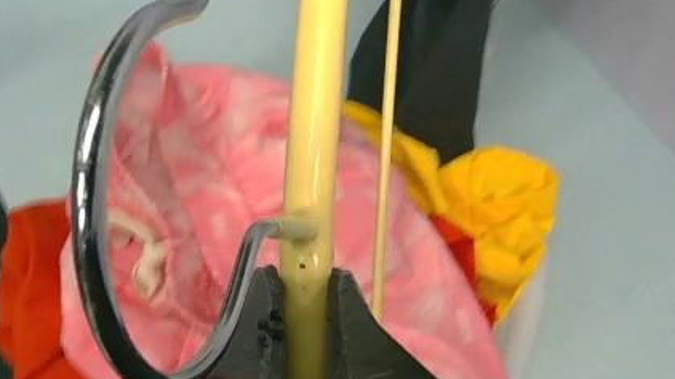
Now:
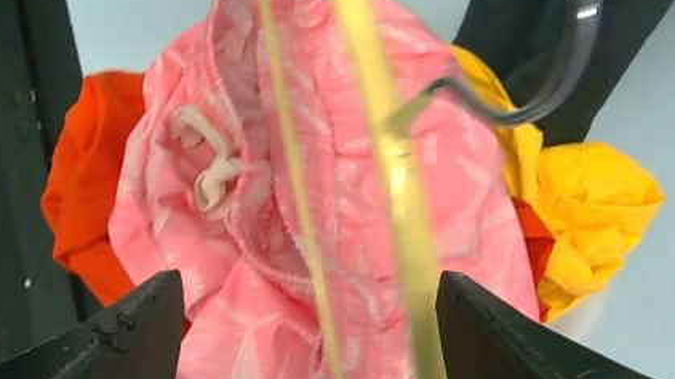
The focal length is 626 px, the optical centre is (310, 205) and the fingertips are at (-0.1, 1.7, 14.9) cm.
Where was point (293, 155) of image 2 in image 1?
[214, 225]
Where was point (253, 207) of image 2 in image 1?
[188, 278]
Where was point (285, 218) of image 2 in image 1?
[220, 280]
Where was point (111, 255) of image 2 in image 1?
[70, 368]
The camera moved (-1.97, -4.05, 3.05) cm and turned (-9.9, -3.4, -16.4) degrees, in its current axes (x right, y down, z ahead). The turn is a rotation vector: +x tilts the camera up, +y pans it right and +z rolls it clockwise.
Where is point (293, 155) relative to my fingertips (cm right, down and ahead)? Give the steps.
Match in image 1: (214, 225)
Lens distortion: small
With the camera's turn undone = (214, 225) rotated by (9.9, 3.4, 16.4) degrees = (264, 95)
Shift in y = 95 - 155 = -60 px
Pixels from centre = 95 - 205 = -110 px
Depth = (focal length * move down - pixels from centre * move ahead) / shift = (626 * (-4.05) - (-110) * 3.05) / (-60) = (-2535.3 - (-335.5)) / (-60) = -2199.8 / (-60) = 36.7 cm
Right of the camera = (x - centre x) * depth / focal length = (293 - 310) * 36.7 / 626 = -1.0 cm
Down from the camera = (y - centre y) * depth / focal length = (155 - 205) * 36.7 / 626 = -2.9 cm
From the fingertips = (right, down, depth) - fingertips = (-1.0, -2.9, 36.7) - (-0.1, 1.7, 14.9) = (-0.9, -4.6, 21.8) cm
Would closing now pinch that exact spot? no
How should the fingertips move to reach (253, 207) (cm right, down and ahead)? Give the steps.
Match in image 1: (188, 278)
Lens distortion: small
With the camera's turn undone = (188, 278) rotated by (9.9, 3.4, 16.4) degrees = (226, 139)
Shift in y = 139 - 207 = -68 px
Pixels from centre = 139 - 205 = -66 px
Depth = (focal length * move down - pixels from centre * move ahead) / shift = (626 * (-4.05) - (-66) * 3.05) / (-68) = (-2535.3 - (-201.3)) / (-68) = -2334 / (-68) = 34.3 cm
Right of the camera = (x - centre x) * depth / focal length = (253 - 310) * 34.3 / 626 = -3.1 cm
Down from the camera = (y - centre y) * depth / focal length = (207 - 205) * 34.3 / 626 = 0.1 cm
From the fingertips = (right, down, depth) - fingertips = (-3.1, 0.1, 34.3) - (-0.1, 1.7, 14.9) = (-3.0, -1.6, 19.4) cm
Would closing now pinch that exact spot? no
